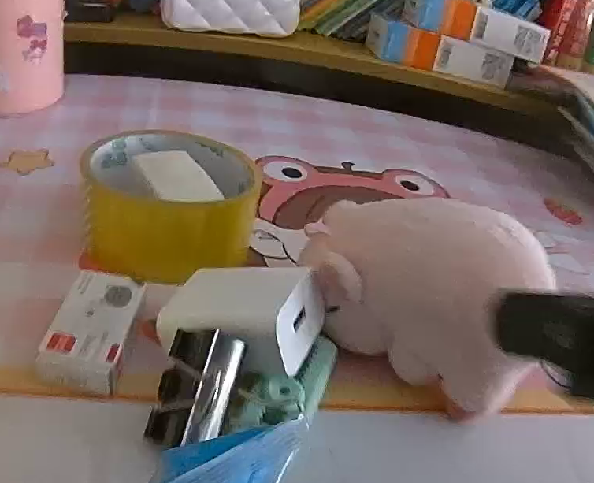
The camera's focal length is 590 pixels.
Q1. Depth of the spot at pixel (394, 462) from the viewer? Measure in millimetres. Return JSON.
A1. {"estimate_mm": 211}

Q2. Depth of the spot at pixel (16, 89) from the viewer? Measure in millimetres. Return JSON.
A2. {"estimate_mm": 394}

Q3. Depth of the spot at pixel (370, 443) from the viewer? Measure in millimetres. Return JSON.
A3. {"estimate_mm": 217}

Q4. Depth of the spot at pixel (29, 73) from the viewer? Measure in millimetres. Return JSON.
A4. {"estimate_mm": 395}

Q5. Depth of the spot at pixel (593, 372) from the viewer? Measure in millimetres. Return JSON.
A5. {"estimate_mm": 113}

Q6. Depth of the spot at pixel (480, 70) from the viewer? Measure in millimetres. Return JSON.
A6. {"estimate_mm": 578}

